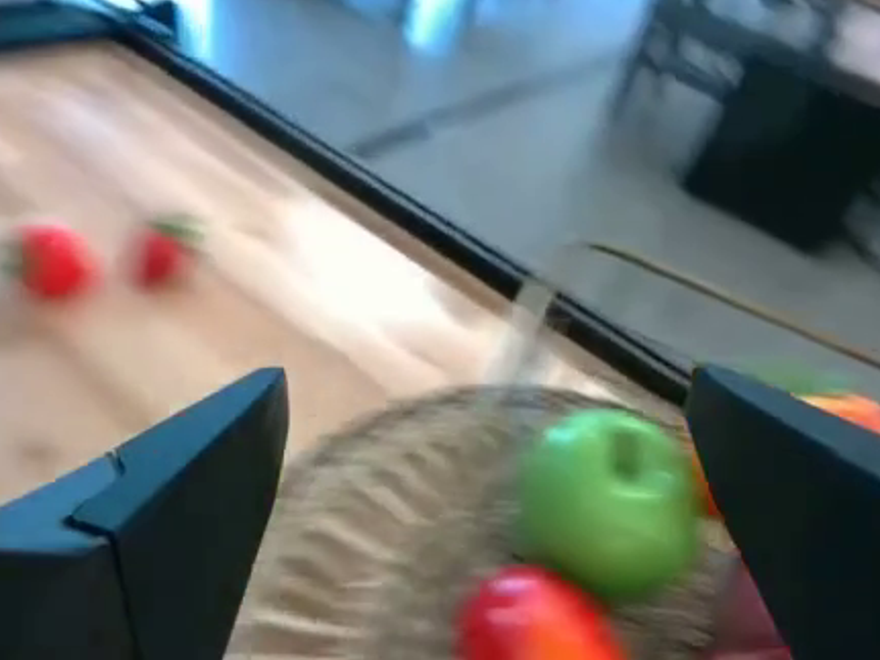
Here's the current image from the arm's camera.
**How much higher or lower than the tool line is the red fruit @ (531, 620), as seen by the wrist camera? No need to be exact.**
down: 135mm

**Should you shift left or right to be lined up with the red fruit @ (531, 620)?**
right

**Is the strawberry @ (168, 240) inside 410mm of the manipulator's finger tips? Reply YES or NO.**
YES

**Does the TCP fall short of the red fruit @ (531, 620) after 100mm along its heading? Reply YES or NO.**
NO

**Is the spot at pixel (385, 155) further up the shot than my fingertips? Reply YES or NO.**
YES

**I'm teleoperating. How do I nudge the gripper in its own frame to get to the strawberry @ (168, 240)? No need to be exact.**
left: 170mm / down: 50mm / forward: 271mm

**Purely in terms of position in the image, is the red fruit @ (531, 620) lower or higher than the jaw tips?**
lower

